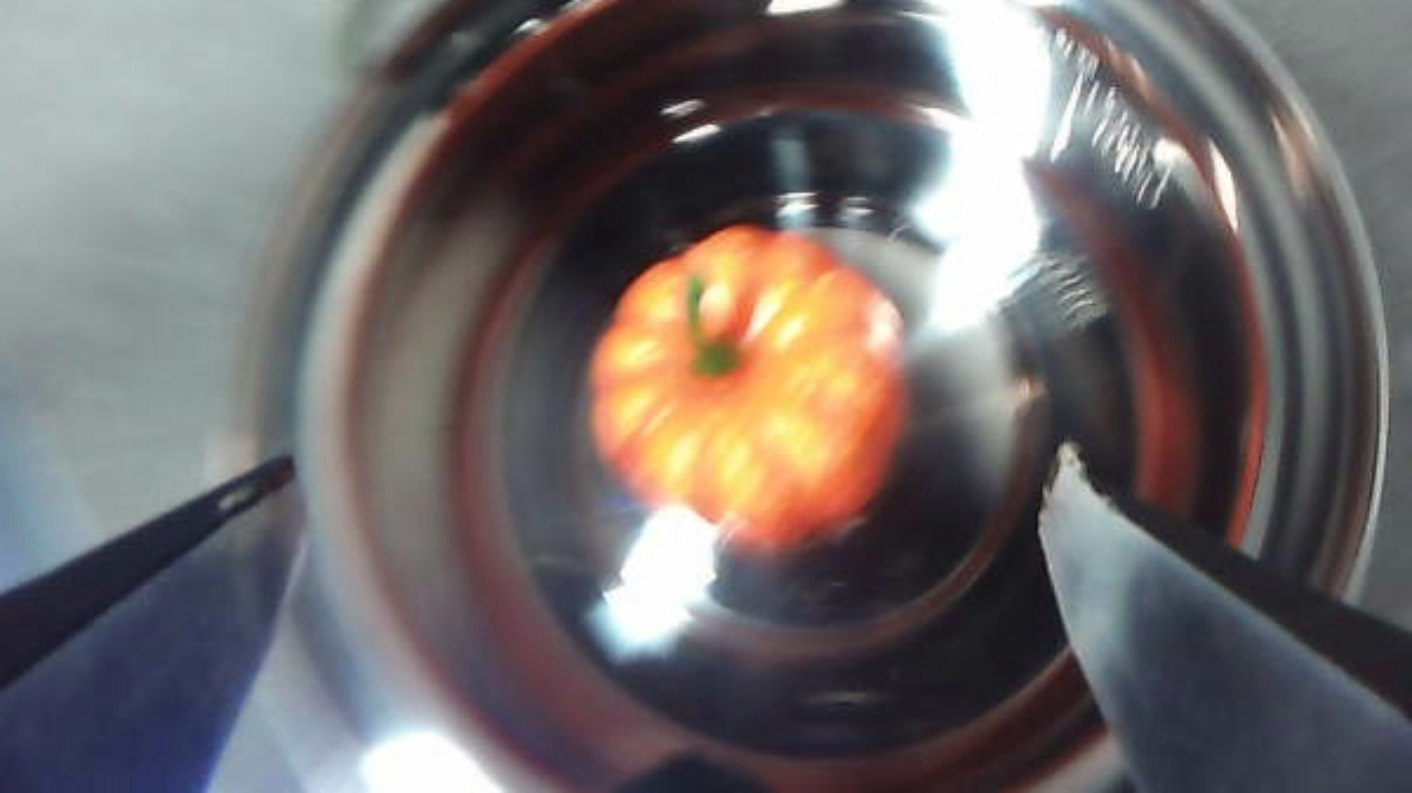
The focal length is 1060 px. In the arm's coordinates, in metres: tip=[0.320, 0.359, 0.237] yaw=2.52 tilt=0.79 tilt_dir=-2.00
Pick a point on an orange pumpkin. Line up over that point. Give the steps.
Orange pumpkin: pixel (749, 382)
Spot straight below the gripper: (782, 610)
Error right in the picture ≈ -0.003 m
Error up in the picture ≈ 0.047 m
Picture right, in the arm's axes = (cos(yaw), sin(yaw)) = (cos(2.52), sin(2.52)) = (-0.813, 0.582)
Picture up, in the arm's axes = (-sin(yaw), cos(yaw)) = (-0.582, -0.813)
Move = error right × picture right + error up × picture up = -0.003 × (-0.813, 0.582) + 0.047 × (-0.582, -0.813) = (-0.025, -0.040) m
Target = tip + move = (0.320, 0.359) + (-0.025, -0.040) = (0.295, 0.319) m
Length of the move = √((-0.025)² + (-0.040)²) = 0.047 m
Already lined up (within 0.02 m)? 0.047 ≥ 0.02, so no
